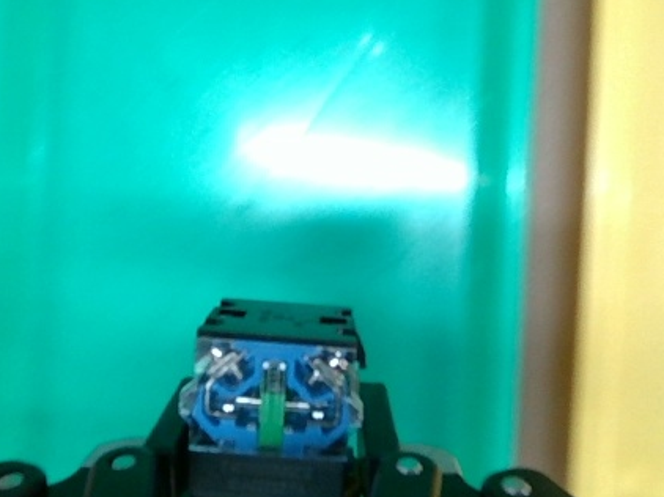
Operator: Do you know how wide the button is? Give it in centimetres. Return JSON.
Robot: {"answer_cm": 3.5}
